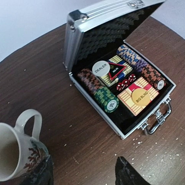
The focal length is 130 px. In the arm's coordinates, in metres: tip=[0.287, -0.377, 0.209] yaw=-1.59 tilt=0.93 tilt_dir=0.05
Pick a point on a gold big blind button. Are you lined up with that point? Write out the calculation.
Gold big blind button: pixel (141, 97)
Where the gripper would land, going straight down: (92, 162)
Offset right in the picture ~ 0.121 m
Offset up in the picture ~ 0.139 m
Picture right, in the arm's axes = (cos(yaw), sin(yaw)) = (cos(-1.59), sin(-1.59)) = (-0.019, -1.000)
Picture up, in the arm's axes = (-sin(yaw), cos(yaw)) = (1.000, -0.019)
Move = offset right * picture right + offset up * picture up = 0.121 * (-0.019, -1.000) + 0.139 * (1.000, -0.019) = (0.137, -0.124) m
Target = tip + move = (0.287, -0.377) + (0.137, -0.124) = (0.424, -0.501) m
Length of the move = sqrt(0.137**2 + (-0.124)**2) = 0.185 m
Lined up (within 0.02 m)? 0.185 >= 0.02, so no
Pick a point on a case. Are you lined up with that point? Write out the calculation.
Case: pixel (125, 121)
Where the gripper would land, going straight down: (92, 162)
Offset right in the picture ~ 0.078 m
Offset up in the picture ~ 0.089 m
Picture right, in the arm's axes = (cos(yaw), sin(yaw)) = (cos(-1.59), sin(-1.59)) = (-0.019, -1.000)
Picture up, in the arm's axes = (-sin(yaw), cos(yaw)) = (1.000, -0.019)
Move = offset right * picture right + offset up * picture up = 0.078 * (-0.019, -1.000) + 0.089 * (1.000, -0.019) = (0.088, -0.080) m
Target = tip + move = (0.287, -0.377) + (0.088, -0.080) = (0.375, -0.457) m
Length of the move = sqrt(0.088**2 + (-0.080)**2) = 0.119 m
Lined up (within 0.02 m)? 0.119 >= 0.02, so no
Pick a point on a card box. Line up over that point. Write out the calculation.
Card box: pixel (128, 69)
Where the gripper would land, going straight down: (92, 162)
Offset right in the picture ~ 0.104 m
Offset up in the picture ~ 0.223 m
Picture right, in the arm's axes = (cos(yaw), sin(yaw)) = (cos(-1.59), sin(-1.59)) = (-0.019, -1.000)
Picture up, in the arm's axes = (-sin(yaw), cos(yaw)) = (1.000, -0.019)
Move = offset right * picture right + offset up * picture up = 0.104 * (-0.019, -1.000) + 0.223 * (1.000, -0.019) = (0.221, -0.108) m
Target = tip + move = (0.287, -0.377) + (0.221, -0.108) = (0.508, -0.485) m
Length of the move = sqrt(0.221**2 + (-0.108)**2) = 0.246 m
Lined up to begin with (within 0.02 m)? 0.246 >= 0.02, so no
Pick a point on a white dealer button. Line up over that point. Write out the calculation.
White dealer button: pixel (101, 69)
Where the gripper would land, going straight down: (92, 162)
Offset right in the picture ~ 0.030 m
Offset up in the picture ~ 0.221 m
Picture right, in the arm's axes = (cos(yaw), sin(yaw)) = (cos(-1.59), sin(-1.59)) = (-0.019, -1.000)
Picture up, in the arm's axes = (-sin(yaw), cos(yaw)) = (1.000, -0.019)
Move = offset right * picture right + offset up * picture up = 0.030 * (-0.019, -1.000) + 0.221 * (1.000, -0.019) = (0.220, -0.034) m
Target = tip + move = (0.287, -0.377) + (0.220, -0.034) = (0.507, -0.411) m
Length of the move = sqrt(0.220**2 + (-0.034)**2) = 0.223 m
Lined up to begin with (within 0.02 m)? 0.223 >= 0.02, so no
